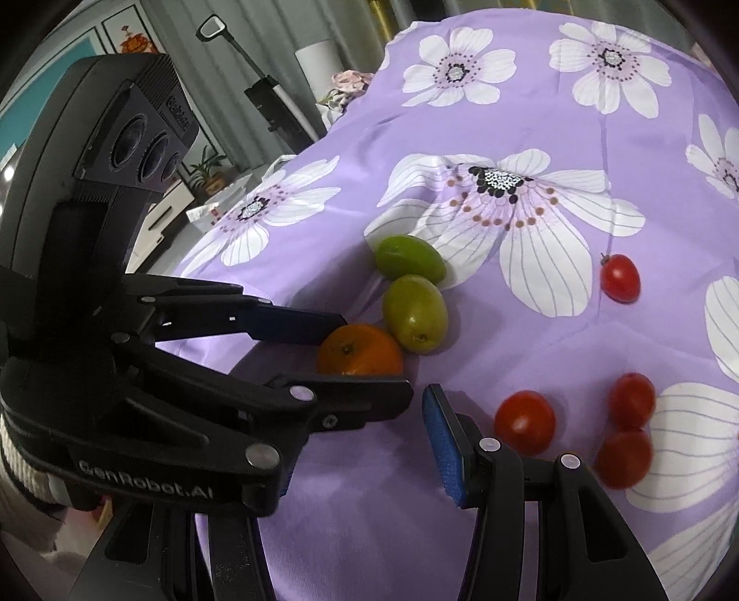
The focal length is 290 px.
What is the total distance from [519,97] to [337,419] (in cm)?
56.2

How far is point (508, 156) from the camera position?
0.251 meters

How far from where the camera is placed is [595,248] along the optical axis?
0.475 ft

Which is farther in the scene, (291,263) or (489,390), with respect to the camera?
(291,263)

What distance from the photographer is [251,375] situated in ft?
0.485

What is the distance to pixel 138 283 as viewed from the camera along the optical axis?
0.102 metres

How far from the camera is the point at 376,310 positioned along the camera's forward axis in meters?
0.180

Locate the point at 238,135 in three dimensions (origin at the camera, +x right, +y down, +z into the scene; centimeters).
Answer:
(-96.7, -135.1, 164.3)

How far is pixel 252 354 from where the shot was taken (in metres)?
0.153

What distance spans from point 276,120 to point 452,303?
137.0cm

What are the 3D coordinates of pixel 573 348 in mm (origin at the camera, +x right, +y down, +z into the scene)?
(112, 17, 126)

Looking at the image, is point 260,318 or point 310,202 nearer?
point 260,318

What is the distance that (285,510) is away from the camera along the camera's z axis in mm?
116

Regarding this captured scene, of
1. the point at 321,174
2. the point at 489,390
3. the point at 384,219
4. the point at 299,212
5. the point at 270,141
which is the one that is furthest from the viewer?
the point at 270,141

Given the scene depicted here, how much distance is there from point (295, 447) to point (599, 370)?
0.487 feet

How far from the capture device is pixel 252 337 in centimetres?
13.4

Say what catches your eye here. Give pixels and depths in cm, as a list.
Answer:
- red cherry tomatoes [524,422]: 9.7 cm

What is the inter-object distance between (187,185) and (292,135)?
108.1 cm
